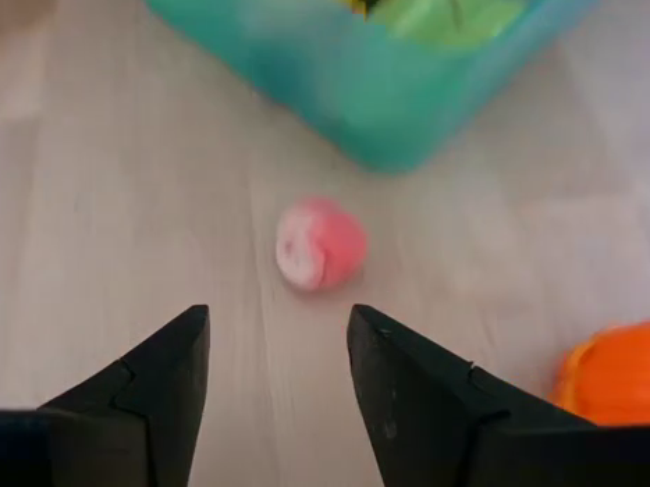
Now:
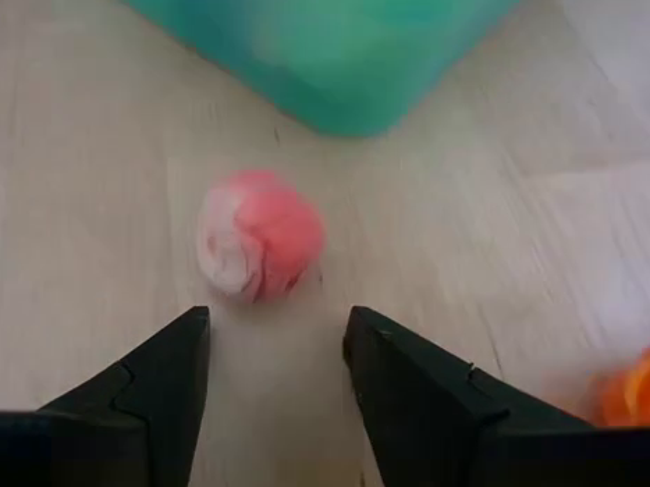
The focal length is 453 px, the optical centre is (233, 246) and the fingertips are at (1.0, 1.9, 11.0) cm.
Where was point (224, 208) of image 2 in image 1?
[299, 222]
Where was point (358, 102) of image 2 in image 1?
[395, 144]
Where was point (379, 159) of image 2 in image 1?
[410, 190]
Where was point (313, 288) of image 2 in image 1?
[357, 286]
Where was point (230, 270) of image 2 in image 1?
[301, 268]
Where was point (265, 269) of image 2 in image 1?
[325, 268]
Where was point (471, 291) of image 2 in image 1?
[475, 291]
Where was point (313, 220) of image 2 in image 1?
[360, 238]
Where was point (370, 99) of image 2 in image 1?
[405, 143]
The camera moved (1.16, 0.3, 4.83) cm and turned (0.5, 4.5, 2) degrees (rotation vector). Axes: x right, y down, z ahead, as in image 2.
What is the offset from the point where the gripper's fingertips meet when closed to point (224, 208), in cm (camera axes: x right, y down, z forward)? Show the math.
In image 1: (299, 222)
Lens distortion: small
Without the rotation = (299, 222) rotated by (-0.5, -4.5, -2) degrees = (262, 224)
Parallax in x = 262 - 224 = 38 px
Pixels from centre = 262 - 233 = 29 px
Depth = (focal length * move right - pixels from centre * move ahead) / parallax = (453 * 1.16 - 29 * 4.83) / 38 = (525.48 - 140.07) / 38 = 385.41 / 38 = 10.1 cm
Right of the camera = (x - centre x) * depth / focal length = (224 - 233) * 10.1 / 453 = -0.2 cm
Down from the camera = (y - centre y) * depth / focal length = (208 - 246) * 10.1 / 453 = -0.8 cm
From the fingertips = (right, down, depth) - fingertips = (-0.2, -0.8, 10.1) - (1.0, 1.9, 11.0) = (-1.2, -2.7, -0.9) cm
Between the fingers? no
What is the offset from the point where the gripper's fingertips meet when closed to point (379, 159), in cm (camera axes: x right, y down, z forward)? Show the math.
In image 1: (410, 190)
Lens distortion: small
Without the rotation = (410, 190) rotated by (-0.5, -4.5, -2) degrees = (368, 190)
Parallax in y = 190 - 159 = 31 px
Pixels from centre = 190 - 246 = -56 px
Depth = (focal length * move down - pixels from centre * move ahead) / parallax = (453 * 0.3 - (-56) * 4.83) / 31 = (135.9 - (-270.48)) / 31 = 406.38 / 31 = 13.1 cm
Right of the camera = (x - centre x) * depth / focal length = (379 - 233) * 13.1 / 453 = 4.2 cm
Down from the camera = (y - centre y) * depth / focal length = (159 - 246) * 13.1 / 453 = -2.5 cm
From the fingertips = (right, down, depth) - fingertips = (4.2, -2.5, 13.1) - (1.0, 1.9, 11.0) = (3.2, -4.4, 2.1) cm
Between the fingers? no
